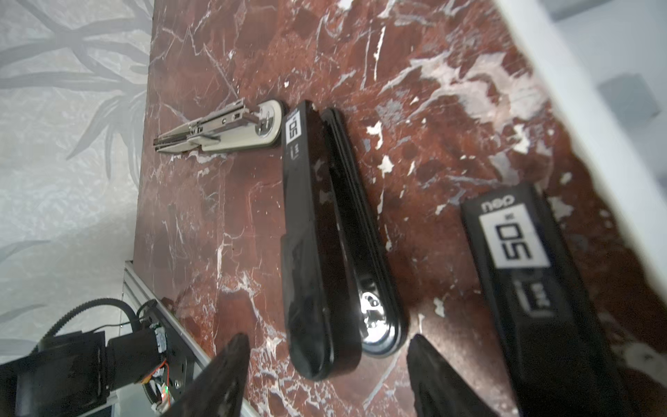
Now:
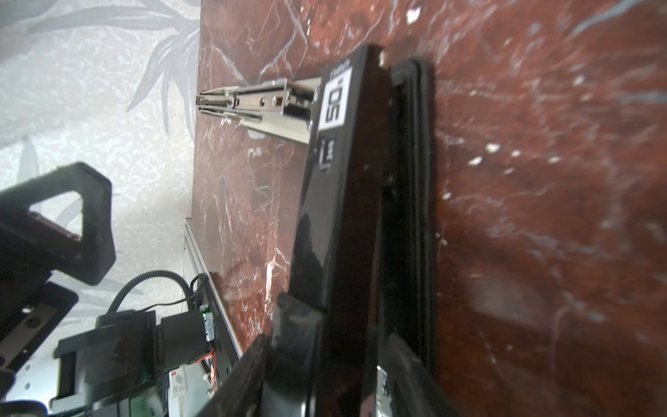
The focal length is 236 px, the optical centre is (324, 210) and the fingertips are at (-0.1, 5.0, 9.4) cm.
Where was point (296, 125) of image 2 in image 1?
[247, 133]
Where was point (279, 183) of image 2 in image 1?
[224, 186]
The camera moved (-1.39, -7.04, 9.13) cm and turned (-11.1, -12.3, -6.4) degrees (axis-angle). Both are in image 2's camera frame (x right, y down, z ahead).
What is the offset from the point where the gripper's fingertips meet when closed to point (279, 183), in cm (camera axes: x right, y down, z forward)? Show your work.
Match in image 1: (224, 186)
Lens distortion: small
Corrected for the turn = (224, 186) rotated by (11.1, 12.3, 6.4) degrees = (282, 133)
Disparity in y = 133 - 183 = -50 px
Pixels from centre = 133 - 210 = -77 px
Depth = (focal length · move down - pixels from centre · move ahead) / disparity = (236 · (-7.04) - (-77) · 9.13) / (-50) = (-1661.44 - (-703.01)) / (-50) = -958.43 / (-50) = 19.2 cm
Right of the camera ≈ -3.7 cm
Down from the camera ≈ -2.0 cm
From the fingertips = (right, down, depth) - fingertips = (-3.7, -2.0, 19.2) - (-0.1, 5.0, 9.4) = (-3.6, -7.0, 9.8) cm
Is that point where the fingertips would close? no
